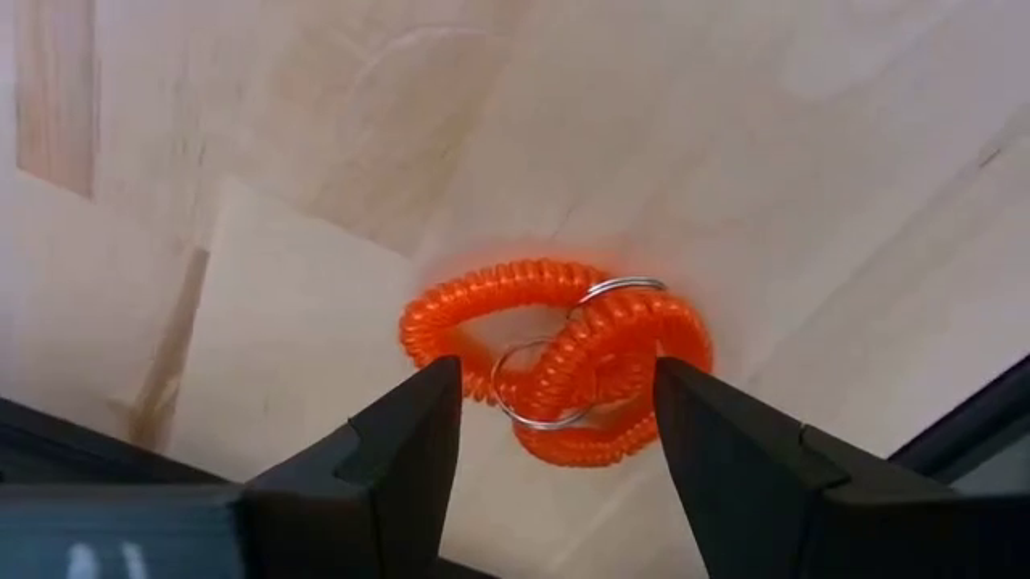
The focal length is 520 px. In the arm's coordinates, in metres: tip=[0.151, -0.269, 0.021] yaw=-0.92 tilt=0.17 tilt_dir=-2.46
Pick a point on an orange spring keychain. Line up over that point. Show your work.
Orange spring keychain: at (576, 402)
Spot straight below the gripper: (561, 340)
Offset right in the image ≈ 0.005 m
Offset up in the image ≈ -0.020 m
Image right, in the arm's axes = (cos(yaw), sin(yaw)) = (cos(-0.92), sin(-0.92)) = (0.606, -0.796)
Image up, in the arm's axes = (-sin(yaw), cos(yaw)) = (0.796, 0.606)
Move = offset right * image right + offset up * image up = 0.005 * (0.606, -0.796) + (-0.020) * (0.796, 0.606) = (-0.013, -0.016) m
New position = tip + move = (0.151, -0.269) + (-0.013, -0.016) = (0.138, -0.285) m
Distance to move = sqrt((-0.013)^2 + (-0.016)^2) = 0.021 m
Lined up to begin with (within 0.02 m)? 0.021 >= 0.02, so no
